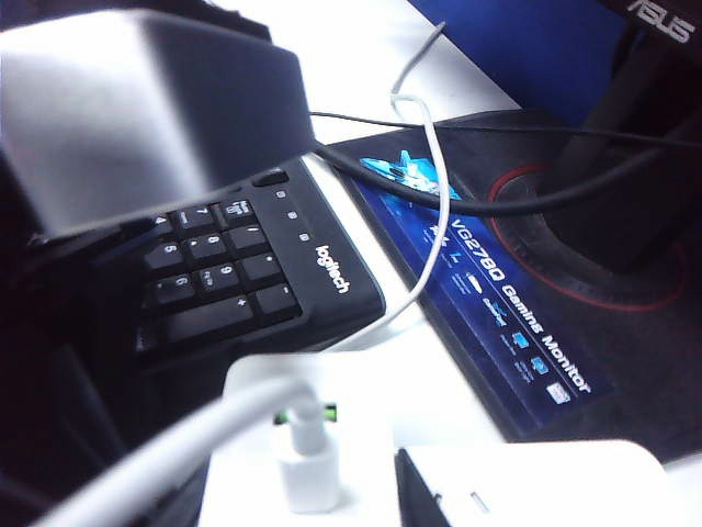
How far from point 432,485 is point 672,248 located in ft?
0.807

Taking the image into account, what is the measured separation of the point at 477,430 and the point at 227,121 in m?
0.193

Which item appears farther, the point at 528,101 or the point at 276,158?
the point at 528,101

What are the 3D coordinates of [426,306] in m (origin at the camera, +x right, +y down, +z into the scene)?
(0.035, 0.023, 0.256)

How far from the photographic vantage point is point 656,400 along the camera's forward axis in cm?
23.9

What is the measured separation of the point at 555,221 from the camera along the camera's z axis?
0.298m

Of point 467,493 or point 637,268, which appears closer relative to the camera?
point 467,493

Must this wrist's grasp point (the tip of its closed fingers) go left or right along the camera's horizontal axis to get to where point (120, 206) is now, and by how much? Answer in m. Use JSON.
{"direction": "left", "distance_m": 0.021}

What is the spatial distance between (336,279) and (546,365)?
0.356 feet

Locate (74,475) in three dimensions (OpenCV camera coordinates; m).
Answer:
(-0.062, 0.047, 0.110)

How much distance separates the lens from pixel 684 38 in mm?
189

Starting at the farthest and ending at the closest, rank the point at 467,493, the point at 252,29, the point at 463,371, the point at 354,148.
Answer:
the point at 354,148 → the point at 463,371 → the point at 467,493 → the point at 252,29

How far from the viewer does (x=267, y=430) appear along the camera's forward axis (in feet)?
0.313

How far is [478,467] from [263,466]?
9.3cm

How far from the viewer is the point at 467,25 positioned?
1.538 ft

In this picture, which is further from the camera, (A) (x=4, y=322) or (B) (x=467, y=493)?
(B) (x=467, y=493)

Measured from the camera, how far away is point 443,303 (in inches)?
10.02

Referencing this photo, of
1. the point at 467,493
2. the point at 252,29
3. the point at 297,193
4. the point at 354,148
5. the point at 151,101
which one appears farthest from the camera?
the point at 354,148

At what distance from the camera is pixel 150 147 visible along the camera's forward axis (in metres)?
0.059

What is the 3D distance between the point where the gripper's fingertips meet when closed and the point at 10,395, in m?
0.063

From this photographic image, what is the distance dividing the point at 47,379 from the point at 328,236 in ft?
0.508

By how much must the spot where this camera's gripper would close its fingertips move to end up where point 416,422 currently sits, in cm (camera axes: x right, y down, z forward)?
(3.4, 3.2, 12.0)

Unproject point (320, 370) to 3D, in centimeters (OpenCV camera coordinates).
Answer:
(-0.8, 2.3, 10.6)

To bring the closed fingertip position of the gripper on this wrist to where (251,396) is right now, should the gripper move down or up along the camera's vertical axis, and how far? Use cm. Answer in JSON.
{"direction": "up", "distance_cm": 2.1}

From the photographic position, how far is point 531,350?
243mm

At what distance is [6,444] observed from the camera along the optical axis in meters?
0.098

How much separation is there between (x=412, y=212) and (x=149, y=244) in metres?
0.169
